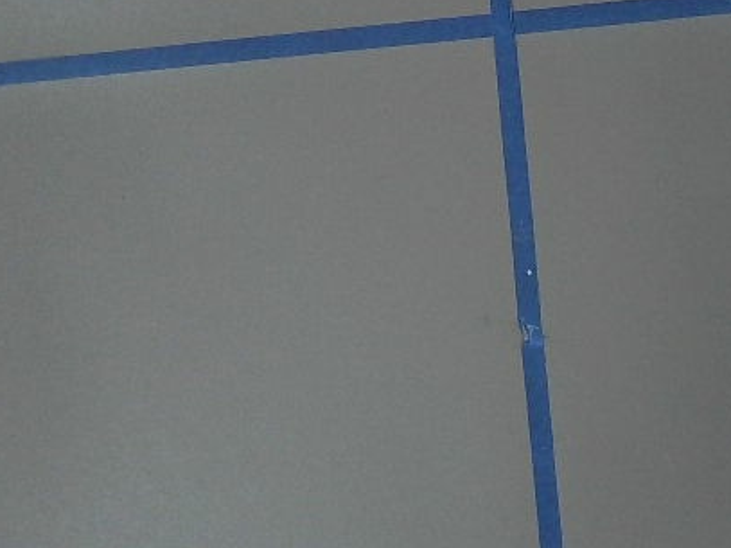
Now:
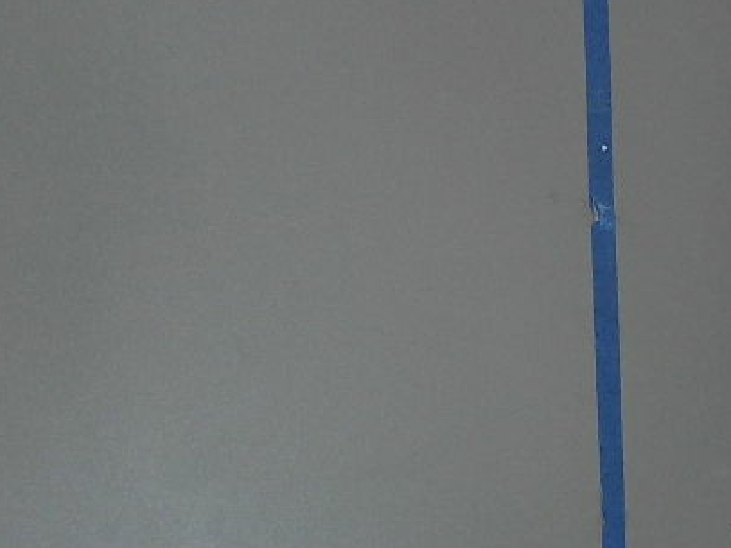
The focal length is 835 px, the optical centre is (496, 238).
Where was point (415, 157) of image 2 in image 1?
[355, 288]
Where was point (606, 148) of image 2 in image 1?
[531, 272]
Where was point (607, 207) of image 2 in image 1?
[536, 327]
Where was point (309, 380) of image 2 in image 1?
[265, 501]
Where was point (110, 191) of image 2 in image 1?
[72, 332]
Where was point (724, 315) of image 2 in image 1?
[650, 422]
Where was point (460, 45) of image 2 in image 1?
[392, 185]
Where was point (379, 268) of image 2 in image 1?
[326, 393]
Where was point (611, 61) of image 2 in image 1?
[531, 194]
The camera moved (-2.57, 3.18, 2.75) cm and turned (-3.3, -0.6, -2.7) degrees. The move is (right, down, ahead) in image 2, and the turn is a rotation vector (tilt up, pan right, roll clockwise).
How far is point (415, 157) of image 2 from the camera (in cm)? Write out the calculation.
Same point in image 1: (355, 288)
Lens distortion: small
With the camera's turn undone = (355, 288) rotated by (3.3, 0.6, 2.7) degrees = (363, 233)
Disparity in y = 233 - 157 = 76 px
Pixels from centre = 233 - 238 = -5 px
Depth = (focal length * move down - pixels from centre * move ahead) / disparity = (835 * 3.18 - (-5) * 2.75) / 76 = (2655.3 - (-13.75)) / 76 = 2669.05 / 76 = 35.1 cm
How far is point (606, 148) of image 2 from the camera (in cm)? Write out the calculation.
Same point in image 1: (531, 272)
Lens distortion: small
With the camera's turn undone = (531, 272) rotated by (3.3, 0.6, 2.7) degrees = (539, 226)
Disparity in y = 226 - 148 = 78 px
Pixels from centre = 226 - 238 = -12 px
Depth = (focal length * move down - pixels from centre * move ahead) / disparity = (835 * 3.18 - (-12) * 2.75) / 78 = (2655.3 - (-33)) / 78 = 2688.3 / 78 = 34.5 cm
